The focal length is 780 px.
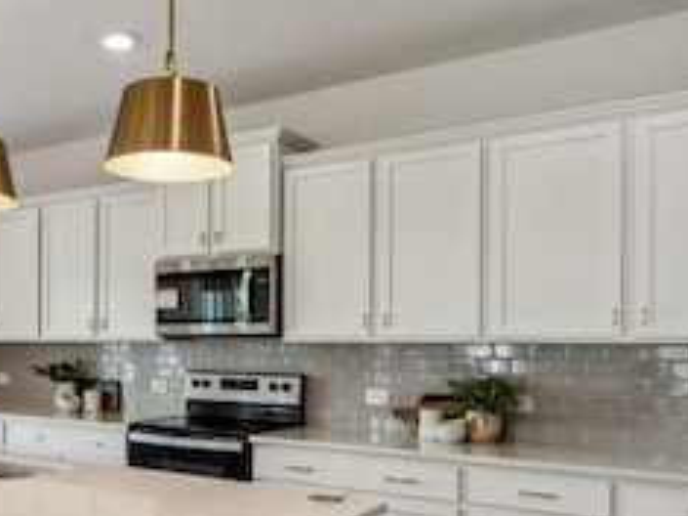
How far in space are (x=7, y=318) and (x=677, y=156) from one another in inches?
150

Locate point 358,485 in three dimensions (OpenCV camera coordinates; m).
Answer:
(0.04, 1.03, 3.50)

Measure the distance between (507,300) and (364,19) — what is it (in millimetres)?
1352

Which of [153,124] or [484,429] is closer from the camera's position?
[153,124]

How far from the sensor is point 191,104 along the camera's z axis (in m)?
1.83

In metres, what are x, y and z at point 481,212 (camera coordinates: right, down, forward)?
(0.54, -0.17, 3.73)

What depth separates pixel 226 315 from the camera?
13.5 ft

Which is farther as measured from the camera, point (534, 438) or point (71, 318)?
point (71, 318)

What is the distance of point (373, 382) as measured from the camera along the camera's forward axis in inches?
163

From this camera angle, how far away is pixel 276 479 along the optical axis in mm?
3650

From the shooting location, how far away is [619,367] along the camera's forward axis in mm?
3717

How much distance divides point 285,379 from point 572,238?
1.60 m

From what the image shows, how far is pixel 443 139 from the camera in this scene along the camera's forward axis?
3822 millimetres

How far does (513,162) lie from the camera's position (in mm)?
3684

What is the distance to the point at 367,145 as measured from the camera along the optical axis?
157 inches

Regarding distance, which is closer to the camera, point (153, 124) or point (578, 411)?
point (153, 124)

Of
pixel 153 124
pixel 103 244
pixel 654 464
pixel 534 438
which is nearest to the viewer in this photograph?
pixel 153 124

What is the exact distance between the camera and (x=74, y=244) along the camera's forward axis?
4686 mm

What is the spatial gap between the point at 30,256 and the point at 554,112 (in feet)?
10.3

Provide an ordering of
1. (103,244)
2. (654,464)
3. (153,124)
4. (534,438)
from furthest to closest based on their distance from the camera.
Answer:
(103,244) > (534,438) > (654,464) > (153,124)

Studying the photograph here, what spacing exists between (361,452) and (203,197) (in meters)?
1.65

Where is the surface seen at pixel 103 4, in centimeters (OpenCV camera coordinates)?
(-101, -104, 323)

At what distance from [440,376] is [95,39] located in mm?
2304
